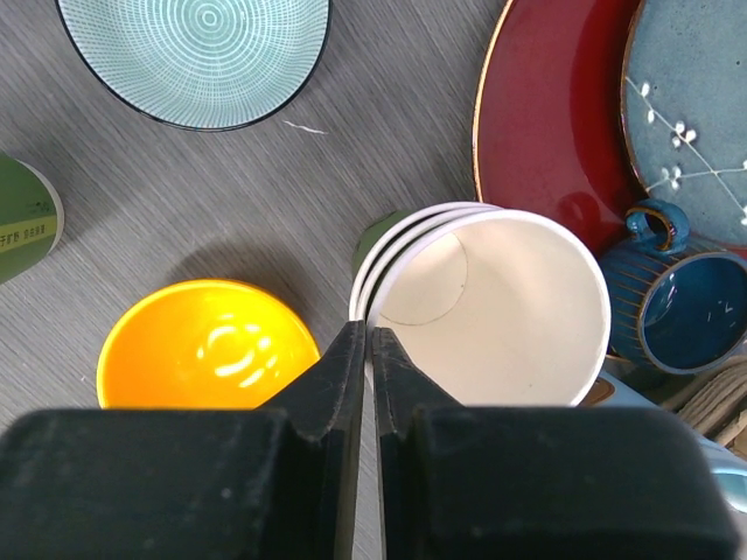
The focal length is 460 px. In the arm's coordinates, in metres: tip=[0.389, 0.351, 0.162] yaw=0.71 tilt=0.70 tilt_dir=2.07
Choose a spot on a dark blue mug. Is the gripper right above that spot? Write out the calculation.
Dark blue mug: pixel (678, 286)
Where the gripper would land: (330, 264)
Offset right in the picture ~ 0.233 m
Offset up in the picture ~ -0.016 m
Picture right, in the arm's axes = (cos(yaw), sin(yaw)) = (cos(0.71), sin(0.71)) = (0.758, 0.652)
Picture up, in the arm's axes = (-sin(yaw), cos(yaw)) = (-0.652, 0.758)
Move = offset right * picture right + offset up * picture up = 0.233 * (0.758, 0.652) + (-0.016) * (-0.652, 0.758) = (0.187, 0.140) m
Goal = tip + move = (0.389, 0.351) + (0.187, 0.140) = (0.576, 0.491) m
Distance to move = sqrt(0.187**2 + 0.140**2) = 0.234 m
Lined up (within 0.02 m)? 0.234 >= 0.02, so no
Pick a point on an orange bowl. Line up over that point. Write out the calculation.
Orange bowl: pixel (206, 343)
Where the gripper would land: (330, 264)
Offset right in the picture ~ -0.073 m
Offset up in the picture ~ -0.042 m
Picture right, in the arm's axes = (cos(yaw), sin(yaw)) = (cos(0.71), sin(0.71)) = (0.758, 0.652)
Picture up, in the arm's axes = (-sin(yaw), cos(yaw)) = (-0.652, 0.758)
Move = offset right * picture right + offset up * picture up = -0.073 * (0.758, 0.652) + (-0.042) * (-0.652, 0.758) = (-0.028, -0.079) m
Goal = tip + move = (0.389, 0.351) + (-0.028, -0.079) = (0.361, 0.272) m
Distance to move = sqrt((-0.028)**2 + (-0.079)**2) = 0.084 m
Lined up before the move (within 0.02 m)? 0.084 >= 0.02, so no
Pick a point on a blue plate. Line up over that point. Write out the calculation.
Blue plate: pixel (203, 64)
Where the gripper would land: (330, 264)
Offset right in the picture ~ -0.066 m
Offset up in the picture ~ 0.108 m
Picture right, in the arm's axes = (cos(yaw), sin(yaw)) = (cos(0.71), sin(0.71)) = (0.758, 0.652)
Picture up, in the arm's axes = (-sin(yaw), cos(yaw)) = (-0.652, 0.758)
Move = offset right * picture right + offset up * picture up = -0.066 * (0.758, 0.652) + 0.108 * (-0.652, 0.758) = (-0.120, 0.039) m
Goal = tip + move = (0.389, 0.351) + (-0.120, 0.039) = (0.269, 0.390) m
Distance to move = sqrt((-0.120)**2 + 0.039**2) = 0.126 m
Lined up before the move (within 0.02 m)? 0.126 >= 0.02, so no
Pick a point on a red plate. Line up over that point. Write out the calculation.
Red plate: pixel (549, 146)
Where the gripper would land: (330, 264)
Offset right in the picture ~ 0.136 m
Offset up in the picture ~ 0.074 m
Picture right, in the arm's axes = (cos(yaw), sin(yaw)) = (cos(0.71), sin(0.71)) = (0.758, 0.652)
Picture up, in the arm's axes = (-sin(yaw), cos(yaw)) = (-0.652, 0.758)
Move = offset right * picture right + offset up * picture up = 0.136 * (0.758, 0.652) + 0.074 * (-0.652, 0.758) = (0.055, 0.145) m
Goal = tip + move = (0.389, 0.351) + (0.055, 0.145) = (0.444, 0.496) m
Distance to move = sqrt(0.055**2 + 0.145**2) = 0.155 m
Lined up before the move (within 0.02 m)? 0.155 >= 0.02, so no
